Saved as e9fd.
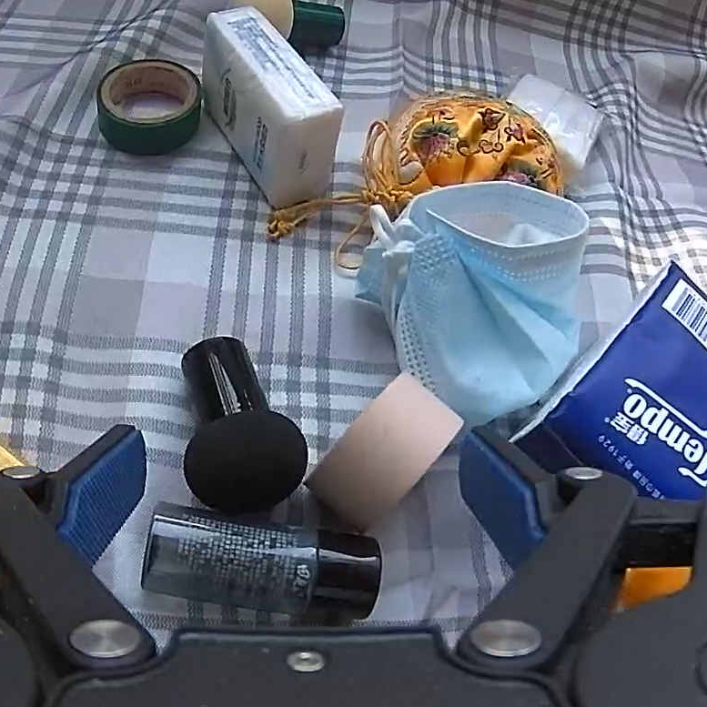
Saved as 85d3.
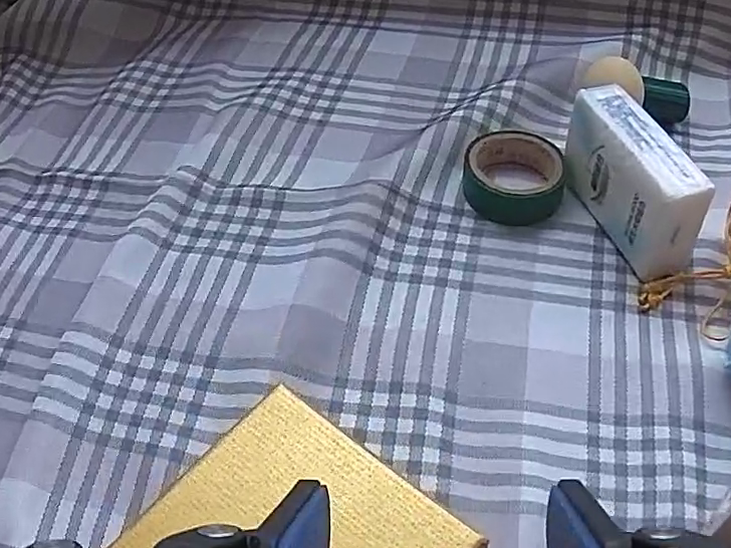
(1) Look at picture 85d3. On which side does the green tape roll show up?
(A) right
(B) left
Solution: (A)
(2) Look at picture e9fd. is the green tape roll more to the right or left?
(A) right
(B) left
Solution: (B)
